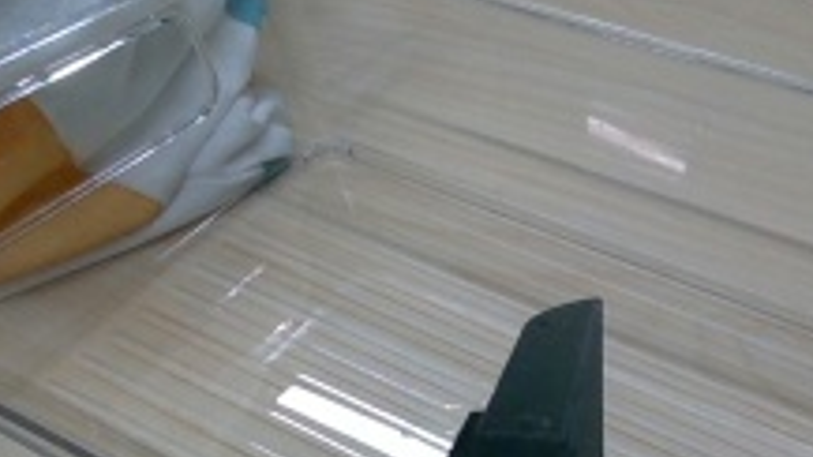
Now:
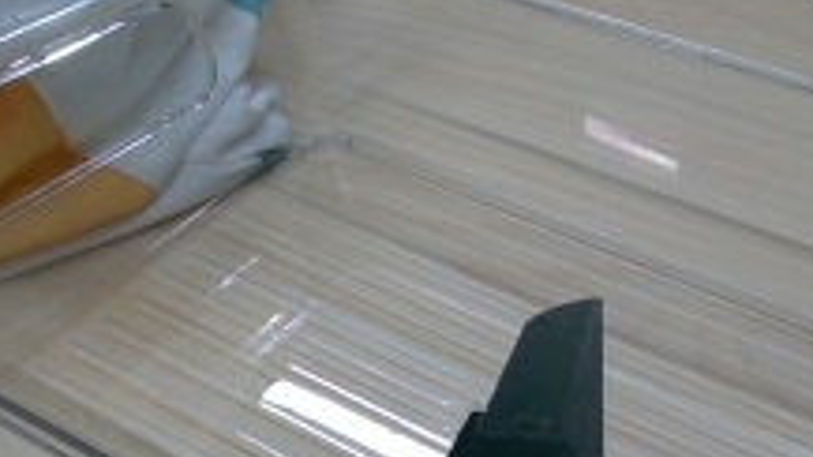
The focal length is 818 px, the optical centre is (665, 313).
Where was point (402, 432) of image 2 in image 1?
[410, 436]
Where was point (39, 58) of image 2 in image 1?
[43, 77]
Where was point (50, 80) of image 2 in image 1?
[54, 99]
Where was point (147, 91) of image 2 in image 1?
[151, 106]
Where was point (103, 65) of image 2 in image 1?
[105, 82]
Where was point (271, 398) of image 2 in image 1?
[281, 405]
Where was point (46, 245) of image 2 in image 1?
[55, 260]
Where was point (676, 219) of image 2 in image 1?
[675, 219]
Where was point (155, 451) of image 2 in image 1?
out of view
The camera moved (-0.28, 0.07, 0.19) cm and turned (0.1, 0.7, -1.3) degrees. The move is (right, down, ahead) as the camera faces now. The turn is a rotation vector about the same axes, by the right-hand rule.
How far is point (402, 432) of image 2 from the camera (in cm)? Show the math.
Match in image 1: (410, 436)
Lens distortion: small
Without the rotation = (410, 436) rotated by (-0.1, -0.7, 1.3) degrees = (396, 432)
Disparity in x = 396 - 402 = -6 px, too small to triangulate
Depth by eye ≈ 21.4 cm
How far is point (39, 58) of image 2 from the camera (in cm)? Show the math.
Match in image 1: (43, 77)
Lens distortion: small
Without the rotation = (43, 77) rotated by (-0.1, -0.7, 1.3) degrees = (33, 62)
Disparity in x = 33 - 39 = -6 px, too small to triangulate
Depth by eye ≈ 20.6 cm
